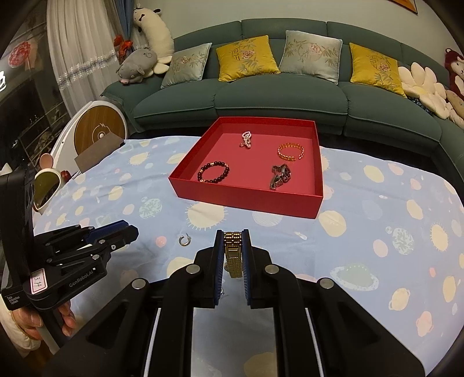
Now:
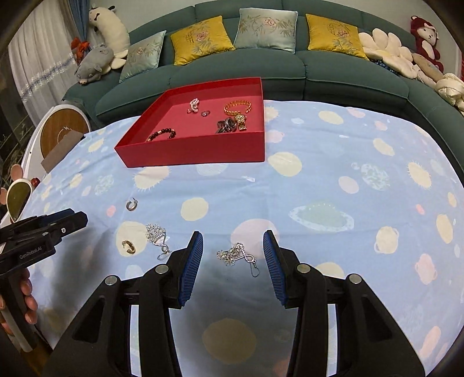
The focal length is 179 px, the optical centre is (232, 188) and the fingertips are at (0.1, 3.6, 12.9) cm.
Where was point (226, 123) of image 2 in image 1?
[282, 170]
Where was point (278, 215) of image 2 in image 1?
[322, 272]
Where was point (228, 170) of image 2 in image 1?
[282, 223]
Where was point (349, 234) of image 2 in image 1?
[372, 293]
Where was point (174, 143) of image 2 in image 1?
[236, 190]
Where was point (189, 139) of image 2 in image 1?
[251, 190]
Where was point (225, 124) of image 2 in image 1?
[281, 172]
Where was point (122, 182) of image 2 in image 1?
[172, 212]
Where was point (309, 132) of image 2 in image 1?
[355, 190]
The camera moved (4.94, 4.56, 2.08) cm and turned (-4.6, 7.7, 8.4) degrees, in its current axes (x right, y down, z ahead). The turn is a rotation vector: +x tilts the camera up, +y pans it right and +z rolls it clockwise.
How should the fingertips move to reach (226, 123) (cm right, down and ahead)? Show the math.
Match in image 1: (282, 170)
Lens distortion: too large to triangulate
Depth by eye: about 28.1 cm
Right of the camera: about -1.0 cm
Down from the camera: about -10.7 cm
From the fingertips = (right, down, depth) - fingertips = (-1.0, -10.7, 28.1) - (0.1, 3.6, 12.9) = (-1.1, -14.3, 15.2) cm
Would the fingertips close on that exact spot? no
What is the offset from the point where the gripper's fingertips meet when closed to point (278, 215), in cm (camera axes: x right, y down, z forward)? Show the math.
Match in image 1: (322, 272)
Lens distortion: too large to triangulate
Depth by eye: about 18.4 cm
Right of the camera: about 4.9 cm
Down from the camera: about 2.9 cm
From the fingertips = (right, down, depth) - fingertips = (4.9, 2.9, 18.4) - (0.1, 3.6, 12.9) = (4.8, -0.7, 5.5) cm
Would the fingertips close on that exact spot? no
